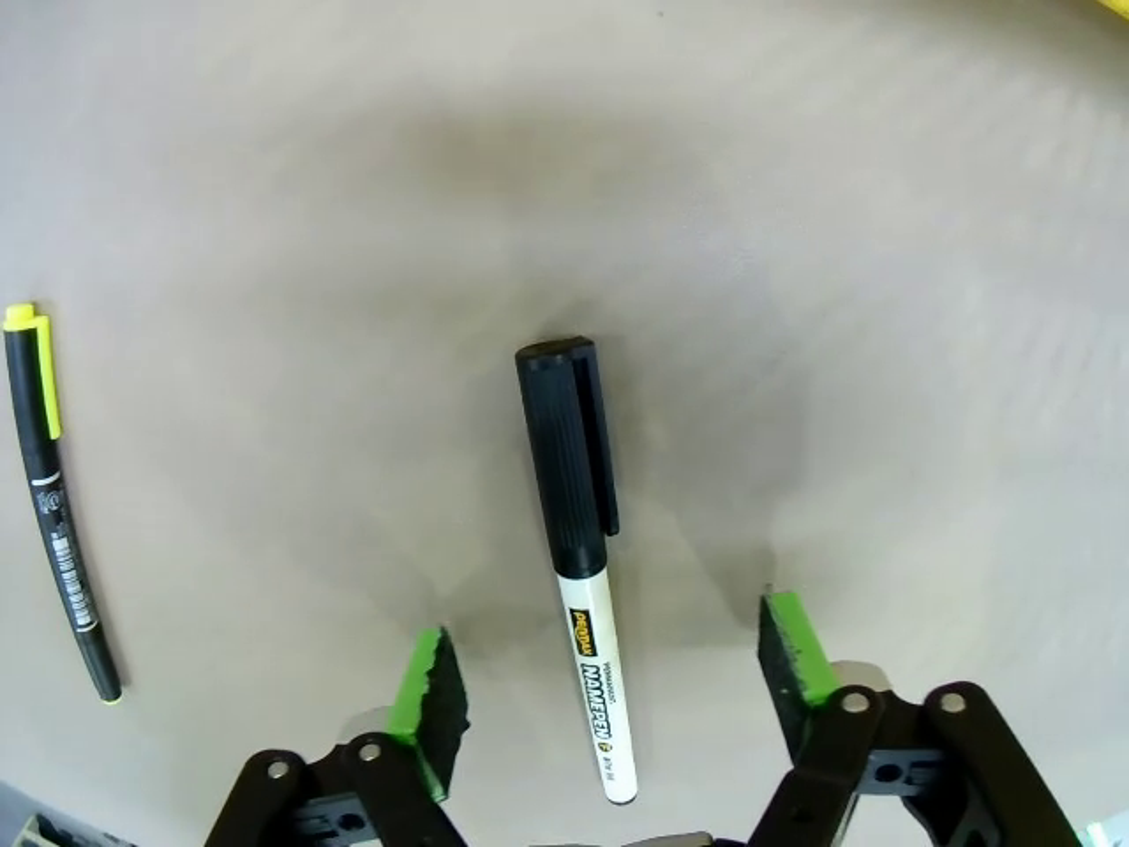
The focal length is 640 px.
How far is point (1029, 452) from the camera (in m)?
0.137
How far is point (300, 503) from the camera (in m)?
0.146
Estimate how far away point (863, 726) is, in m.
0.087
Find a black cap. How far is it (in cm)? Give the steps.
Pixel: (558, 374)
Endpoints: (535, 464), (608, 453)
Span in pixels = √((608 − 535)² + (464 − 453)²) = 74 px
Actual span ≈ 1.5 cm
Distance from the camera = focal length × actual span ÷ span in pixels = 640 × 1.5 ÷ 74 = 13.0 cm
